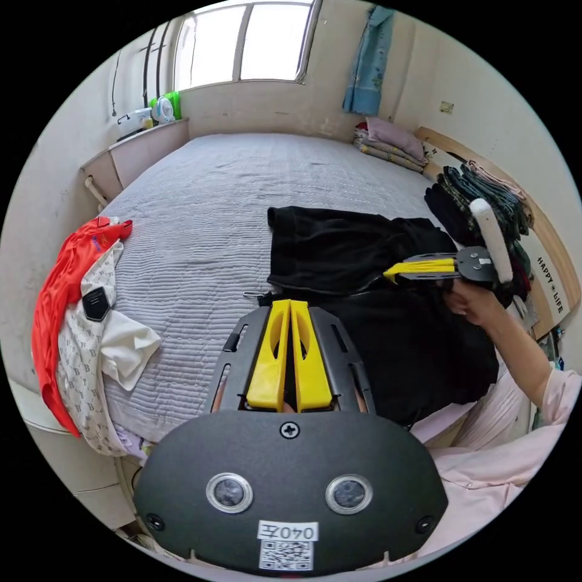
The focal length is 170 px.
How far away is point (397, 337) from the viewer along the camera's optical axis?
0.28m

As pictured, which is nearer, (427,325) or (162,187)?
(427,325)

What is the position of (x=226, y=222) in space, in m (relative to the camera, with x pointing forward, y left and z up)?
(0.437, 0.195, 0.211)

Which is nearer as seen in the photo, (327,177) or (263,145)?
(327,177)

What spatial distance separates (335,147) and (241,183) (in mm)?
1335

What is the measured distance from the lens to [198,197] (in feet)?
1.67

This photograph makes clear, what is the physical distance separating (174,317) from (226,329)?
0.11 metres

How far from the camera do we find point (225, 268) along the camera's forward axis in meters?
0.34

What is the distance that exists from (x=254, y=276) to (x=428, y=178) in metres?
2.18

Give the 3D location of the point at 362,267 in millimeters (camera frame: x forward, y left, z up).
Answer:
(354, -147, 64)

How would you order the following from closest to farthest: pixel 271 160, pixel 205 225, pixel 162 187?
1. pixel 205 225
2. pixel 162 187
3. pixel 271 160

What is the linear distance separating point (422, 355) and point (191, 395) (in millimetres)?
418

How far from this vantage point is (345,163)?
2.998 ft

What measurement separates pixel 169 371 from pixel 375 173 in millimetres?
1405

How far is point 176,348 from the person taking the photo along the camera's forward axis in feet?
0.79

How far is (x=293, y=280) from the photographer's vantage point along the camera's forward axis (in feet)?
1.07

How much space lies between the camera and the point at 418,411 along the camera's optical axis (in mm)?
206

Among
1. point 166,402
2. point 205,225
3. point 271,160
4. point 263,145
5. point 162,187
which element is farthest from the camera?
point 263,145

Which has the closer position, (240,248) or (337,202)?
(240,248)

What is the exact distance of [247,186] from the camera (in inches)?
22.41

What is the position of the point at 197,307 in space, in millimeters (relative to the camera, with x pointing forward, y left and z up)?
(289, 182, -21)

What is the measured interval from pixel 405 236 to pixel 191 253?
59.6 centimetres

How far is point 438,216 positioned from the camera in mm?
697
